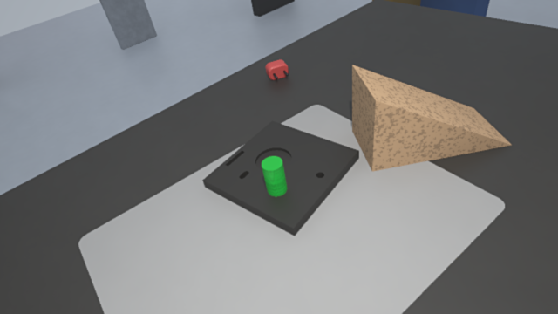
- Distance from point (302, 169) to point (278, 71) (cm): 25.4 cm
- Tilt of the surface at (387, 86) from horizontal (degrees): 30 deg
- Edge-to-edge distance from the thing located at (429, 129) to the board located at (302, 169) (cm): 0.8 cm
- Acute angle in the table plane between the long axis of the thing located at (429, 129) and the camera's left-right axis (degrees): 7 deg
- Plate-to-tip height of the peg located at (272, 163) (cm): 4.0 cm
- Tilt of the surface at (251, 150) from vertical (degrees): 90 deg
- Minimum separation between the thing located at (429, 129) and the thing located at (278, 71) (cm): 18.0 cm
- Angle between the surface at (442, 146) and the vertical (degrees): 0 deg
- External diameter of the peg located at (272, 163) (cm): 2.3 cm
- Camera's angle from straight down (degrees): 50 deg
